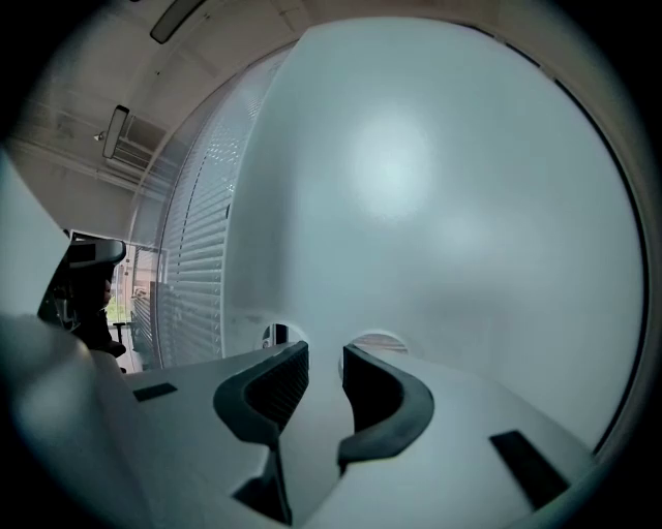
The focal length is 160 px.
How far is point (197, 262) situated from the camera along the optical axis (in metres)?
0.263

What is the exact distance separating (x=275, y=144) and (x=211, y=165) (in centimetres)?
20.0

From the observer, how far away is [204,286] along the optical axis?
0.811 ft

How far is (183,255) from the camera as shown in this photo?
286mm

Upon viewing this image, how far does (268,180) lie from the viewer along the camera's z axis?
23.3 centimetres

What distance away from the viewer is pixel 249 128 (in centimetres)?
26.2

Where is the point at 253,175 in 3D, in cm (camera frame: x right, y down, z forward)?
(-13.7, -16.5, 24.4)

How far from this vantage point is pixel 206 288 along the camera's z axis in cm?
24.4

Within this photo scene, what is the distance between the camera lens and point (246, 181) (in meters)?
0.248

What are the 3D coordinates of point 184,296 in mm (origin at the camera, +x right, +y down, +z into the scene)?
(-326, 68, 274)

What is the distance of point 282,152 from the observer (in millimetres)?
232

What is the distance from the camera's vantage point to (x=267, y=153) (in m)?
0.242

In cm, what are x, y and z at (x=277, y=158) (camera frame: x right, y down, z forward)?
(-9.0, -18.7, 23.3)
